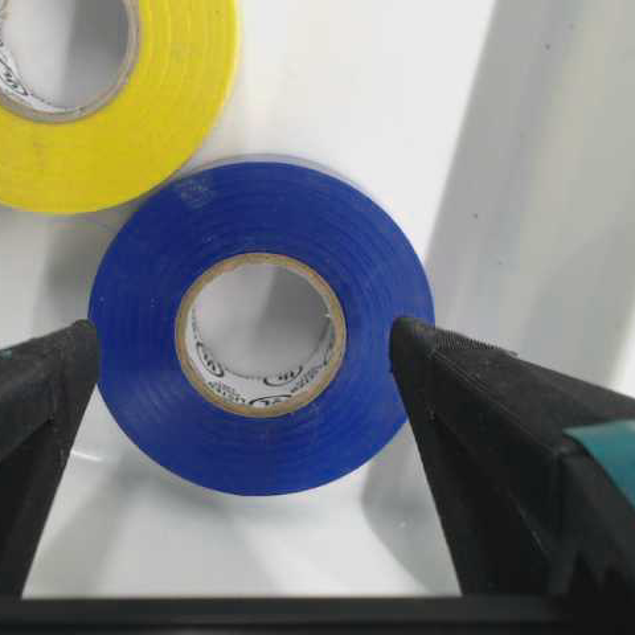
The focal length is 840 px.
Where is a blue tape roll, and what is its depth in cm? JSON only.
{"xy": [140, 332], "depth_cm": 17.9}
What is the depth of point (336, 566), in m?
0.196
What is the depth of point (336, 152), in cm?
18.8
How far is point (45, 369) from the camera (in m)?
0.137
